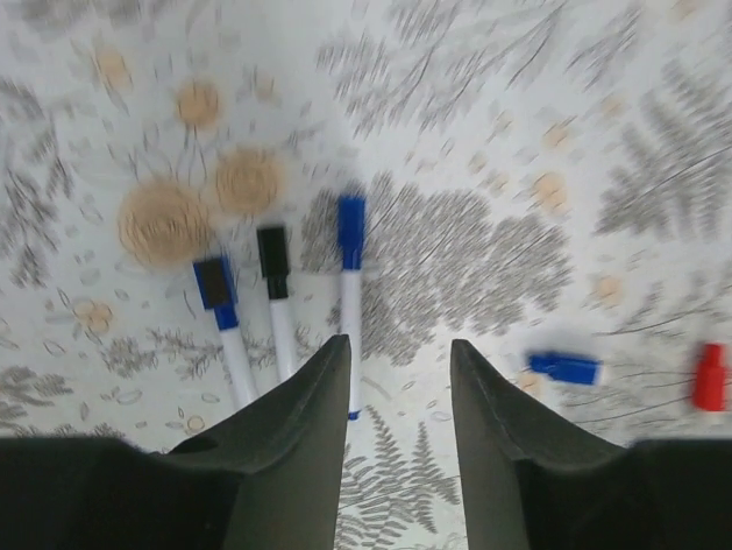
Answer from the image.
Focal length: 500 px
### Report fingertip-to-white pen seen at (214, 279) range.
109 mm

### What's the lateral misalignment of the red cap seen at (711, 369) relative to the jaws?
158 mm right

### lateral offset of the blue cap seen at (352, 204) from the gripper fingers?
24 mm left

### Is the red cap seen at (711, 369) still farther away than 30 mm along the line the tool tip is pointing?
yes

